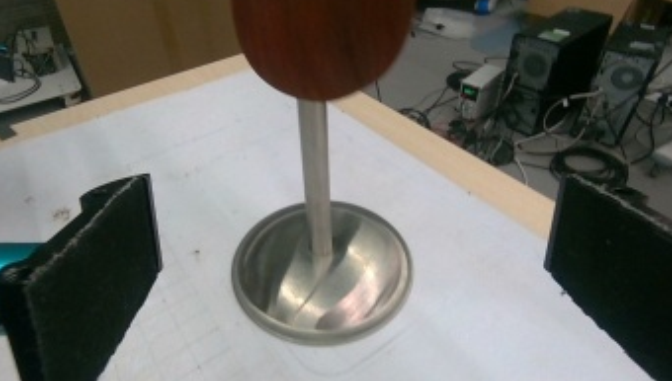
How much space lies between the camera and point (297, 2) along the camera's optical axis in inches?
6.64

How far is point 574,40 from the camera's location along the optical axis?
146.3 centimetres

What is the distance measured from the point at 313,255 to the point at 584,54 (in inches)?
62.58

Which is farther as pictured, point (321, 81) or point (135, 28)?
point (135, 28)

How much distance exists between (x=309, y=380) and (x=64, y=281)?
0.25m

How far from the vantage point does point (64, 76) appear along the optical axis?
1876 millimetres

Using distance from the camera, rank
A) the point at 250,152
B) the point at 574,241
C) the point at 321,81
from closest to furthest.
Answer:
the point at 574,241 → the point at 321,81 → the point at 250,152

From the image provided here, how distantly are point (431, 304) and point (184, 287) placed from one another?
0.19 meters

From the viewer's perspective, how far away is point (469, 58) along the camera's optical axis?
2.23m

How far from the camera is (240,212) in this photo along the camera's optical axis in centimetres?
40.9

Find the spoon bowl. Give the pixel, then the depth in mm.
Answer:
[323, 14], 173 mm

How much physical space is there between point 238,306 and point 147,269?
256 mm

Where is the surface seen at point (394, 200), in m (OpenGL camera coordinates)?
(0.055, -0.009, -0.419)

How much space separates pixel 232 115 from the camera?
54.7 centimetres

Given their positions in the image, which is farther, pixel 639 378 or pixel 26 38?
pixel 26 38

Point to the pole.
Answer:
(315, 176)

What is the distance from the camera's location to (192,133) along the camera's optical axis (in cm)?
51.6

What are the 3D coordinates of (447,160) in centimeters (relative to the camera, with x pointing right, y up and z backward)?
(11.9, 3.2, -47.1)

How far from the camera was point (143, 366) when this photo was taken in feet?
0.95
